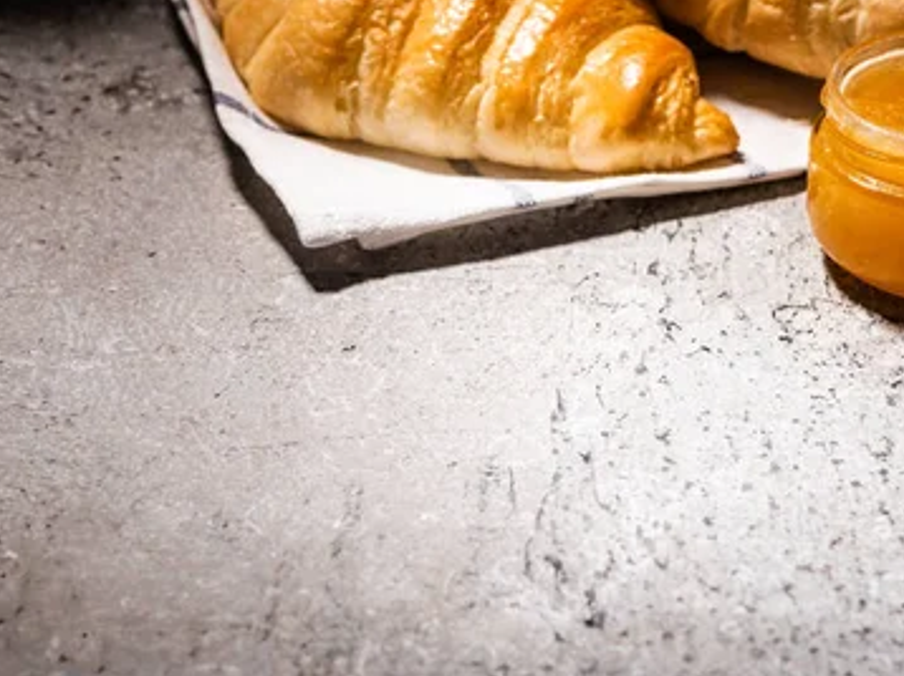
> Depth estimate for point (x=321, y=74), please. In centimeters, please. Leave out the unit.
67.7
> Estimate the distance from the camera to the white linen napkin at (x=420, y=180). In centimeters, please. Leave out the unit.
67.3
> Are the camera and point (x=463, y=263) more than 30 centimetres apart? Answer yes or no.
Yes
